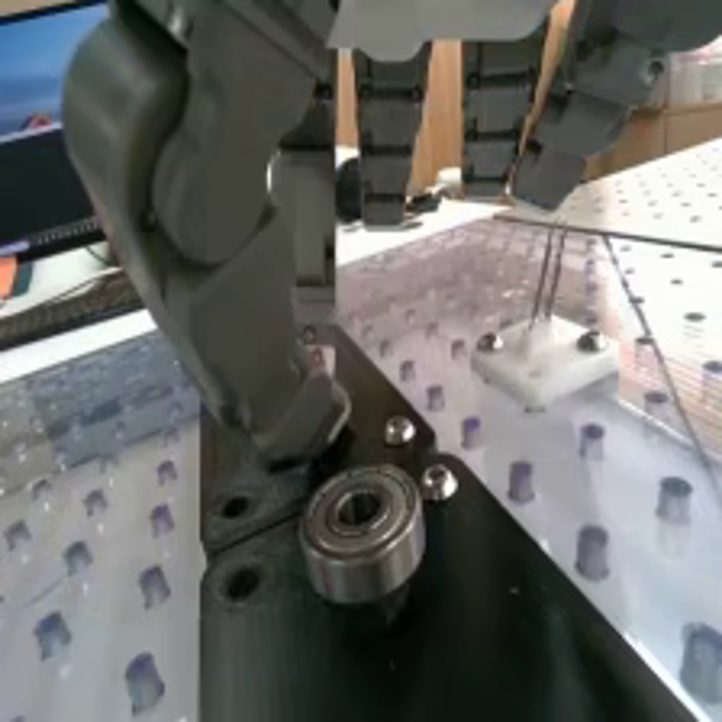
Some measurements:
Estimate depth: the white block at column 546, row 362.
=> about 15.3 cm
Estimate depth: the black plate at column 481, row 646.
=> about 7.6 cm
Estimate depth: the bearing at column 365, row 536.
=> about 8.0 cm
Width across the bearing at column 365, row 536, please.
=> about 2.3 cm
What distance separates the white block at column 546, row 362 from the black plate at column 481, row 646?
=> about 9.5 cm
